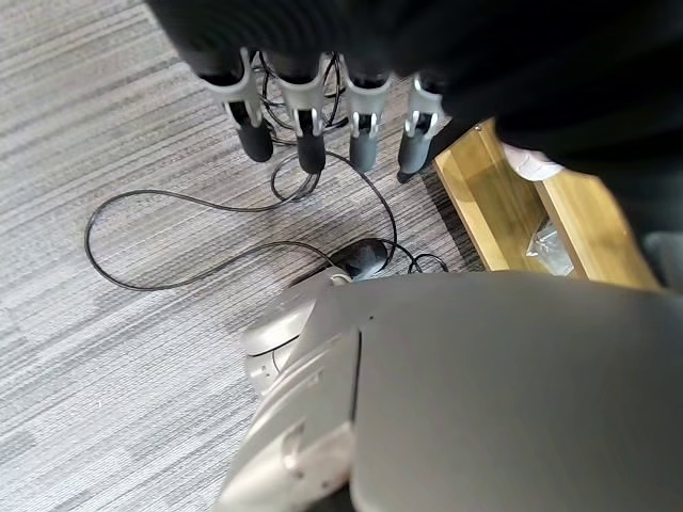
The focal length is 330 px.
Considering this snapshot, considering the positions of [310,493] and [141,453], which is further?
[141,453]

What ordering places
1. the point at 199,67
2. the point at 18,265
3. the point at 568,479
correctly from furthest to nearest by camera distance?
the point at 18,265 > the point at 199,67 > the point at 568,479

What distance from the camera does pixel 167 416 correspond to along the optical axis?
22.07 inches

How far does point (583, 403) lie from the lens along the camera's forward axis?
0.069 metres

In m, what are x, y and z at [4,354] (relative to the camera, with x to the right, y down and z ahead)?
(-0.536, 0.123, 0.516)

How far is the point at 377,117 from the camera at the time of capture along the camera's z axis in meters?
0.142

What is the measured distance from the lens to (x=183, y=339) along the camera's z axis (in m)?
0.565

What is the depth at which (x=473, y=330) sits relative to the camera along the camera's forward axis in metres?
0.104

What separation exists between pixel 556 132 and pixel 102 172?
2.173 ft

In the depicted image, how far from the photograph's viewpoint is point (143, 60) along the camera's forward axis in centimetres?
55.2

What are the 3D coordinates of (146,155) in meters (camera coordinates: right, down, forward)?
(-0.332, -0.199, 0.551)

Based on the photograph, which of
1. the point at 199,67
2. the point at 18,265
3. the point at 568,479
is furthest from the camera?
the point at 18,265

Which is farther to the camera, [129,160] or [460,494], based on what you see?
[129,160]

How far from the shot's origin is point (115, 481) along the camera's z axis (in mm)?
548

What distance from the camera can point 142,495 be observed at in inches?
21.87

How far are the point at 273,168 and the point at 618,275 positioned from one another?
526mm

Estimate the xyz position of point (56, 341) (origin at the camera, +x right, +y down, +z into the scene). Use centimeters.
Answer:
(-46.4, 10.5, 53.0)

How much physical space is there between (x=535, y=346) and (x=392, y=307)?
0.064m

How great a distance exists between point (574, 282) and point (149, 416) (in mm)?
644

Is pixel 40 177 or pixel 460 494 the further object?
pixel 40 177

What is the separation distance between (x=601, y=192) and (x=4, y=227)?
82.9cm

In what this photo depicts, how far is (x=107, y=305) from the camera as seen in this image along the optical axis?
542 millimetres

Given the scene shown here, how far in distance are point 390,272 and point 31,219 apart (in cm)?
59.4
